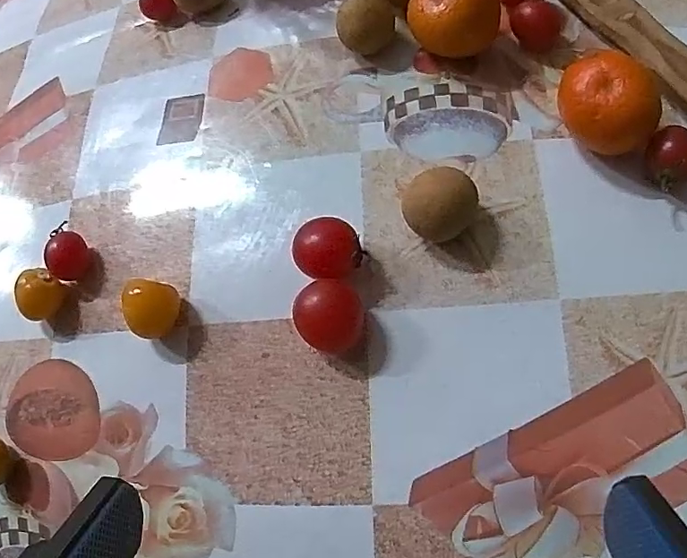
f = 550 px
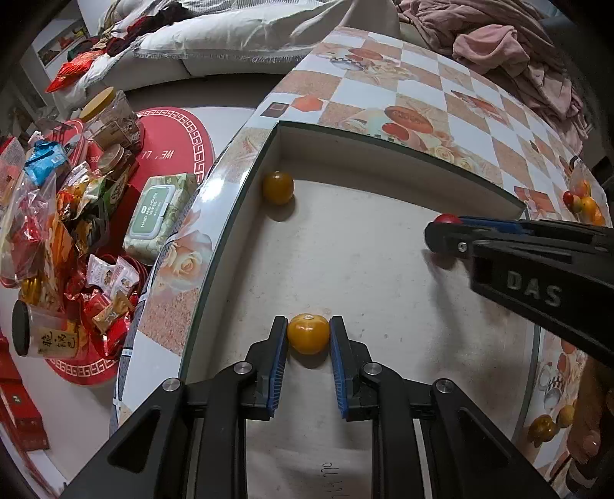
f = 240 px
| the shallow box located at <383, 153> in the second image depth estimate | 0.145 m |
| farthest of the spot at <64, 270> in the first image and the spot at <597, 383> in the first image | The spot at <64, 270> in the first image |
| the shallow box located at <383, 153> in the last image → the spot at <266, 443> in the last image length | 0.200 m |
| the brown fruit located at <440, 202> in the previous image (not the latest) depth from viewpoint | 0.173 m |
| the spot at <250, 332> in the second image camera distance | 0.130 m |
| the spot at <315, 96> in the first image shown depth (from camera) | 0.220 m |
